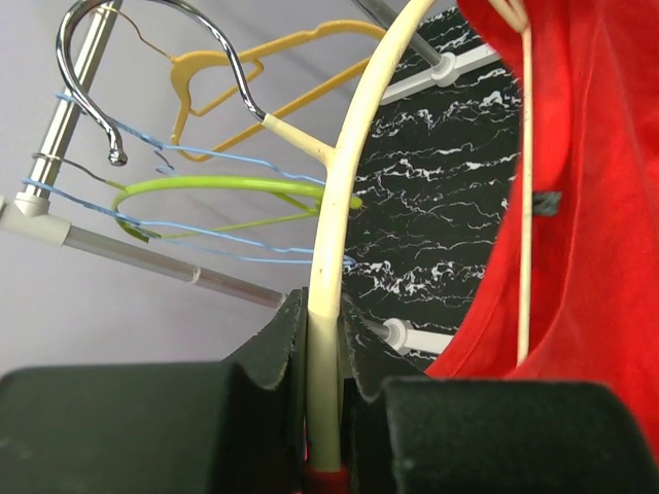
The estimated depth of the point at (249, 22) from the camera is 777 mm.
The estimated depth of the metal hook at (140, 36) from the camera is 634 mm.
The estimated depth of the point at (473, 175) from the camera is 672 mm.
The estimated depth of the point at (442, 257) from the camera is 667 mm.
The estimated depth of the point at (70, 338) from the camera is 601 mm.
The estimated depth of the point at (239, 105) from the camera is 770 mm.
